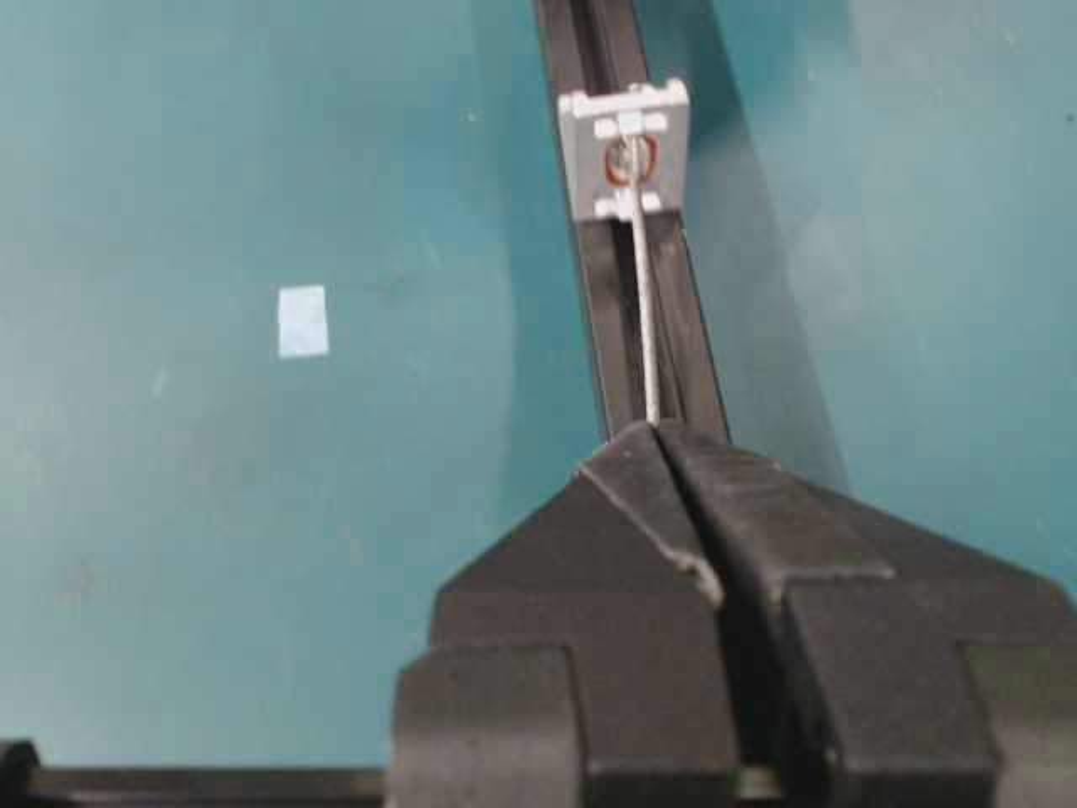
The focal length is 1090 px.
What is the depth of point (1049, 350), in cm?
22.4
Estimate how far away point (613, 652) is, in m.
0.077
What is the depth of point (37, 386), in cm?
23.5
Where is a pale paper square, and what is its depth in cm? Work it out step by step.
Position in the image: (302, 320)
Opposite edges: (278, 322), (327, 322)
Size in the image = 327 - 278 = 49 px
Actual size ≈ 1.1 cm
Depth = focal length × actual size / size in the image = 1090 × 1.1 / 49 = 24.5 cm
